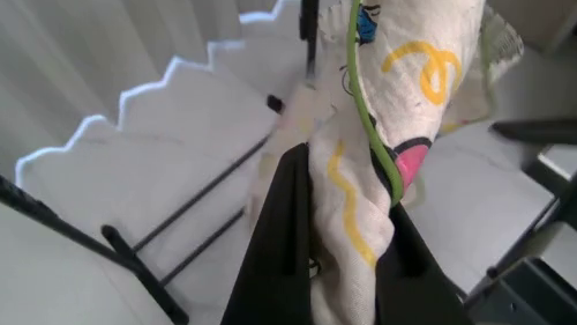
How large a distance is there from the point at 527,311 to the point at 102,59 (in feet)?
4.29

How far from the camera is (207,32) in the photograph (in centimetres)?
145.1

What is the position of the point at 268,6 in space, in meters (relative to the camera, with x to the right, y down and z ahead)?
(-0.086, -0.662, 1.608)

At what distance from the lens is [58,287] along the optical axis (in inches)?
42.63

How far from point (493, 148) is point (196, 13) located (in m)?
1.16

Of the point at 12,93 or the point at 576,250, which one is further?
the point at 12,93

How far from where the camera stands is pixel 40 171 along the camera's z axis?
1.26 meters

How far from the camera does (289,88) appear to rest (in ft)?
4.71

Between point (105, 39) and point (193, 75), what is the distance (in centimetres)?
34.8

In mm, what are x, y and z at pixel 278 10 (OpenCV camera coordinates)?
(-42, -654, 1637)

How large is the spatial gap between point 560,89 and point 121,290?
173.5 cm

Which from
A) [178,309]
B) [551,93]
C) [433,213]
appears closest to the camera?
[178,309]

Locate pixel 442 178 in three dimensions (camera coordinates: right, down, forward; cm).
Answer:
(52.4, 5.7, 126.3)

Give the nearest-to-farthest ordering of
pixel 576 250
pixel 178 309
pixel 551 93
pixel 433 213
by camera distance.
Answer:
pixel 576 250
pixel 178 309
pixel 433 213
pixel 551 93

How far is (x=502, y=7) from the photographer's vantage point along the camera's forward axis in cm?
155.6

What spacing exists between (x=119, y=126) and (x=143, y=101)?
0.434ft

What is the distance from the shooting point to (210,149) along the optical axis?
1.32m

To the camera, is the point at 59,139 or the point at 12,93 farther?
the point at 59,139

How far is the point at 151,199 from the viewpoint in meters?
1.23

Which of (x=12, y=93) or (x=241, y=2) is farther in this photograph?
(x=241, y=2)

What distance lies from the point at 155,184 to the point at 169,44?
52.9cm

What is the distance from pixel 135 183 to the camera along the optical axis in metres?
1.25

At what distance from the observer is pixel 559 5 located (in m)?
1.40
